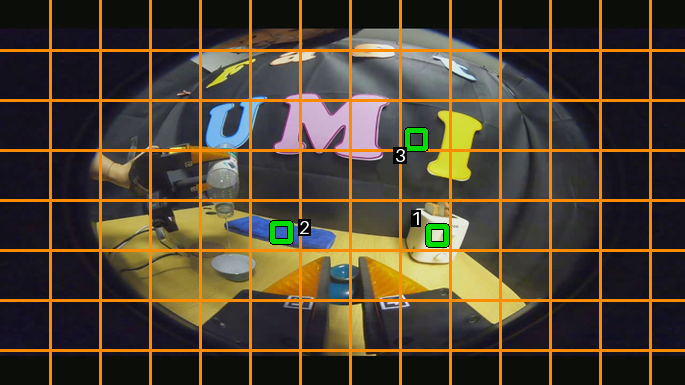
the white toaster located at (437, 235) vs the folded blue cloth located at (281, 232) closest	The white toaster.
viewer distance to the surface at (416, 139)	443 mm.
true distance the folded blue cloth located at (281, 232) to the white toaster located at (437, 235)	434 mm.
